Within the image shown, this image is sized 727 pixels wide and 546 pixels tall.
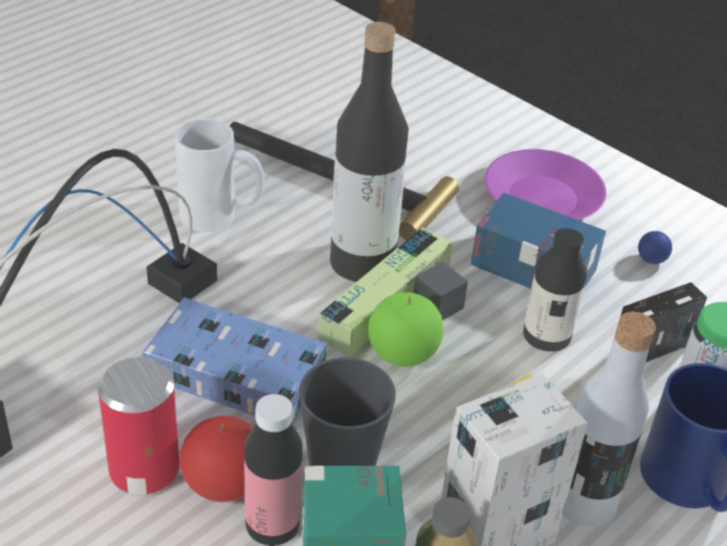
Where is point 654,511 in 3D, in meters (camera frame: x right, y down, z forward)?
(0.275, 0.225, 1.100)

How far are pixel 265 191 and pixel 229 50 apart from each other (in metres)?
0.338

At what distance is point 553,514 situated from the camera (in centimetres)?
103.0

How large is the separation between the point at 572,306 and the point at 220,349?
367 mm

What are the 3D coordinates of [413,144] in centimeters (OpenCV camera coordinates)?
(6.6, -16.9, 153.3)

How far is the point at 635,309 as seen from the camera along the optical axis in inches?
47.41

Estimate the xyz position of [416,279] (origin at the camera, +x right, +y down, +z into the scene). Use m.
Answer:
(0.058, 0.007, 1.273)

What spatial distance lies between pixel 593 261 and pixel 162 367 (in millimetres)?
535

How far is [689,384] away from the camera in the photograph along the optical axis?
1.114m

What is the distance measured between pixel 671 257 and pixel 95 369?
2.226ft

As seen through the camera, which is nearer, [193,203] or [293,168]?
[193,203]

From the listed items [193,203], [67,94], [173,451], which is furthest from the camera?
[67,94]

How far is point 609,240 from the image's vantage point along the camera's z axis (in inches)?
55.28

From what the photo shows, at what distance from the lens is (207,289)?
129.6 centimetres

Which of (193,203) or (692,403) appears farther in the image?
(193,203)

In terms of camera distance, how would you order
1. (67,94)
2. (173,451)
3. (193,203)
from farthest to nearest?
(67,94), (193,203), (173,451)

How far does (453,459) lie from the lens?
997 mm

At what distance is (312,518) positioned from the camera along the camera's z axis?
916 millimetres

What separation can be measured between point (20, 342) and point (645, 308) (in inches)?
25.66

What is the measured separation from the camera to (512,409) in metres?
0.963

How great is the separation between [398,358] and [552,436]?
0.275 metres

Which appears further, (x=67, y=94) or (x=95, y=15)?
(x=95, y=15)

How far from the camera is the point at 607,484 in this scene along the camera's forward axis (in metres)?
1.042
